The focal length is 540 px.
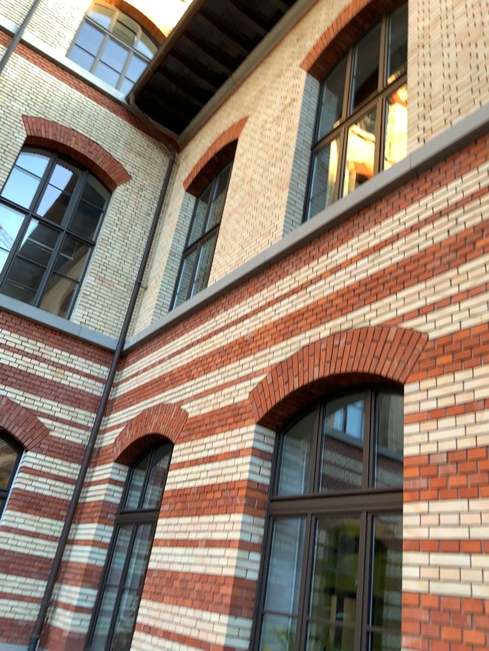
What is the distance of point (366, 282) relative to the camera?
4.54m

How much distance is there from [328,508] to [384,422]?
2.58 ft

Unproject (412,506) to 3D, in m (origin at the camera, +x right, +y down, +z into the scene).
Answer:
(1.02, 1.13, 3.26)

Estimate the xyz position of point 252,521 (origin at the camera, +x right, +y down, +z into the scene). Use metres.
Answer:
(0.07, 1.73, 4.62)

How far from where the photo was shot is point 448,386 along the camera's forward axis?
3.42 meters

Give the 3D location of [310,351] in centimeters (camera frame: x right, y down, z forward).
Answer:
(60, 29, 480)

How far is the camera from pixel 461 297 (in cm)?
362

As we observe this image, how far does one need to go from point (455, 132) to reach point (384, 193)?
2.63 feet

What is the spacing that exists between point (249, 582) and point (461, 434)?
229cm

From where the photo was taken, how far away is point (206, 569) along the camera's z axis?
15.4 feet

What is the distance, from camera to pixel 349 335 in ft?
14.6

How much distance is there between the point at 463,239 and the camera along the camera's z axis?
12.4 ft

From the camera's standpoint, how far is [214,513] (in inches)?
194

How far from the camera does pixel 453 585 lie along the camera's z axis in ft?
9.37

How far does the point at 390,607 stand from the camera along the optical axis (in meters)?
3.63

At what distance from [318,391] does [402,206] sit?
172cm
